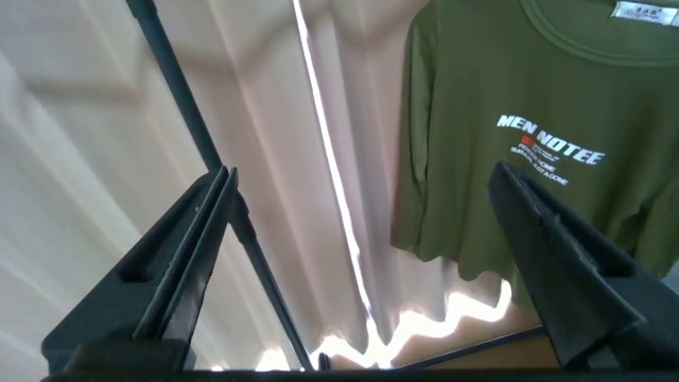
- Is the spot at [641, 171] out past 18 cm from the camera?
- yes
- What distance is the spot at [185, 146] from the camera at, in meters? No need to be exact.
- Roughly 0.52 m from the viewpoint.
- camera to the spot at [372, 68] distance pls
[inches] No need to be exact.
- Approximately 20 in.
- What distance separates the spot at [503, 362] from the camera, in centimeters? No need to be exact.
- Roughly 96 cm from the viewpoint.
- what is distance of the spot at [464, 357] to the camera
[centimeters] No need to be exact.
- Somewhere near 99 cm.
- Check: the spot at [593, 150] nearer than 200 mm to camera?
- no
